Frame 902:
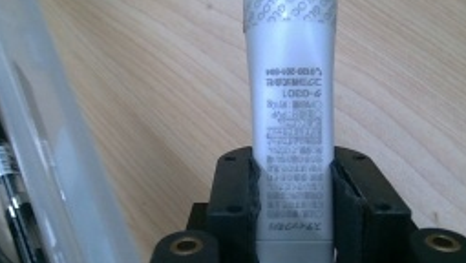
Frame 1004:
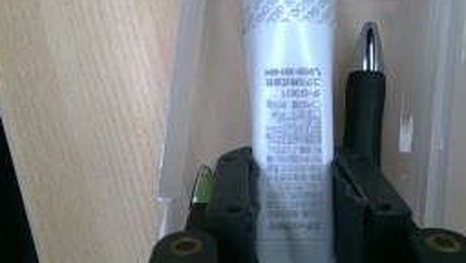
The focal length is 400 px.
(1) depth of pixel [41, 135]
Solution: approximately 131 mm
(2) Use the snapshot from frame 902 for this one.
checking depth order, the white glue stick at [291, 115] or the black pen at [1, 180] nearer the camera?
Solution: the white glue stick
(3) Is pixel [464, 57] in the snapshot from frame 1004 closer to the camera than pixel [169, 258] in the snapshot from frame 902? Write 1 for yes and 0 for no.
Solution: 0
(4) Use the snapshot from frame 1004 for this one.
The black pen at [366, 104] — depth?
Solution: approximately 95 mm
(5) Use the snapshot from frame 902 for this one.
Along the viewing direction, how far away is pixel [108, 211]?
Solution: approximately 194 mm
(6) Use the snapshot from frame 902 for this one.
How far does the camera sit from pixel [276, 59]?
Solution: approximately 90 mm
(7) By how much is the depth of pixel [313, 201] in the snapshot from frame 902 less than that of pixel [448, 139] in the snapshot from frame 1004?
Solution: 30 mm
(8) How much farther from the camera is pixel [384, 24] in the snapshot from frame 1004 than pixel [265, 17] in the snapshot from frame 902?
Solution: 34 mm
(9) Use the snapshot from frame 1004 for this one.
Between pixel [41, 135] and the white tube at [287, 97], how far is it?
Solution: approximately 87 mm
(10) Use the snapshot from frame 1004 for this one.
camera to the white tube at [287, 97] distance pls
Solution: approximately 85 mm
